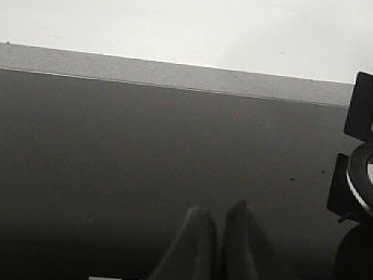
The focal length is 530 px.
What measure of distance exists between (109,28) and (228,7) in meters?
0.125

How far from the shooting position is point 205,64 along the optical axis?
57.2cm

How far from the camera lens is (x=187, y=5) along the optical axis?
21.41 inches

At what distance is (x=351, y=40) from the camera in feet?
1.845

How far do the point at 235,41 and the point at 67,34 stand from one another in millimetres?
175

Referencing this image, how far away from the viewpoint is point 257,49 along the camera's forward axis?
0.565 metres

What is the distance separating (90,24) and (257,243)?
48.9 cm

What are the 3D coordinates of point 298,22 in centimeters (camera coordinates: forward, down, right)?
(55.3, -12.5, 11.9)

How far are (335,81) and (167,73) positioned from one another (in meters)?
0.190

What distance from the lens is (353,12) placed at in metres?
0.550

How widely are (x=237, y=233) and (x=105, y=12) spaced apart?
48.0 cm

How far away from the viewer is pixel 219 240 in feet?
0.396

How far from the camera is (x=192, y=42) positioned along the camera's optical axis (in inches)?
22.09

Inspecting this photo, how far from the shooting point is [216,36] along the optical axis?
559mm

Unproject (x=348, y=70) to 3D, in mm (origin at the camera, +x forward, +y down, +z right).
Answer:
(577, -76, 179)

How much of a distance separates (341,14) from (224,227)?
498mm

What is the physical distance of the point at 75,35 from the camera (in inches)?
21.90

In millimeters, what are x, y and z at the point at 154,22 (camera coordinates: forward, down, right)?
(552, -122, -33)
